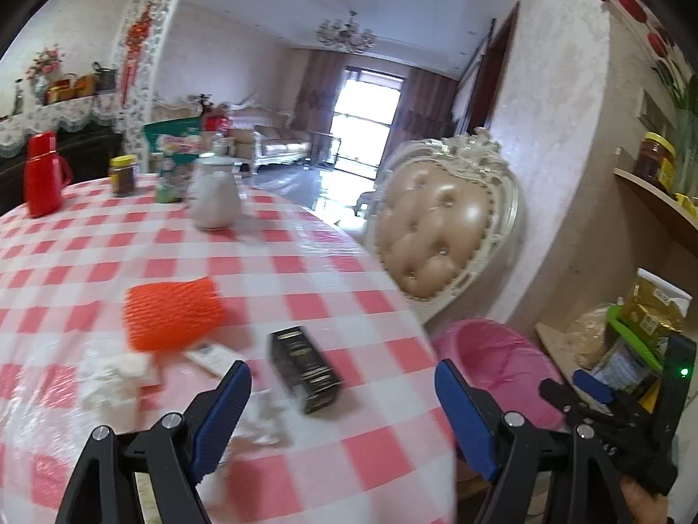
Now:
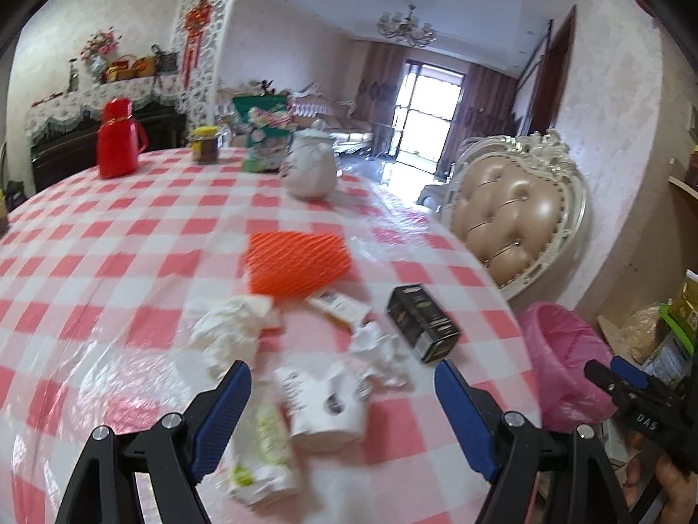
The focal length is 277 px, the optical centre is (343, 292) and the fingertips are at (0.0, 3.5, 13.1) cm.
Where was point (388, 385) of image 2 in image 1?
[259, 443]
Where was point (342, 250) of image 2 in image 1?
[216, 297]
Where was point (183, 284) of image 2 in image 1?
[83, 340]
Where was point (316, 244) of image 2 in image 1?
[187, 295]
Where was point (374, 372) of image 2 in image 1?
[240, 432]
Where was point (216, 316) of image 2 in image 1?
[96, 381]
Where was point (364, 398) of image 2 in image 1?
[224, 464]
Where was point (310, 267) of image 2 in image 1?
[181, 321]
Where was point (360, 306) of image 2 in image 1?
[236, 356]
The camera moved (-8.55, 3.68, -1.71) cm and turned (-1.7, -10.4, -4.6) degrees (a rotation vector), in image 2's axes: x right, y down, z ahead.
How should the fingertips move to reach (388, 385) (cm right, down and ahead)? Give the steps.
In image 1: (259, 443)
Lens distortion: too large to triangulate
Estimated depth ≈ 24.3 cm
Right of the camera ≈ 4.2 cm
Down from the camera ≈ 8.6 cm
Offset = (right, down, depth) - fingertips = (4.2, 8.6, 24.3) - (0.0, 3.5, 13.1) = (4.2, 5.1, 11.2) cm
Between the fingers? no
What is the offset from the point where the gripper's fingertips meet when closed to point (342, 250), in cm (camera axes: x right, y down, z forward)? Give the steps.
In image 1: (216, 297)
Lens distortion: too large to triangulate
Estimated depth ≈ 31.6 cm
Right of the camera = (x - centre x) · depth / focal length = (342 - 343) · 31.6 / 277 = -0.1 cm
Down from the camera = (y - centre y) · depth / focal length = (250 - 292) · 31.6 / 277 = -4.8 cm
Offset = (right, down, depth) - fingertips = (-0.1, -4.8, 31.6) - (0.0, 3.5, 13.1) = (-0.1, -8.3, 18.5) cm
Between the fingers? no
